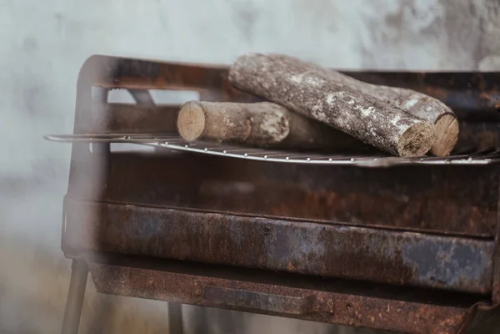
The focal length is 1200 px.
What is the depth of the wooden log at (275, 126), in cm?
162.4
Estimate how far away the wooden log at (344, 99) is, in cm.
157.5
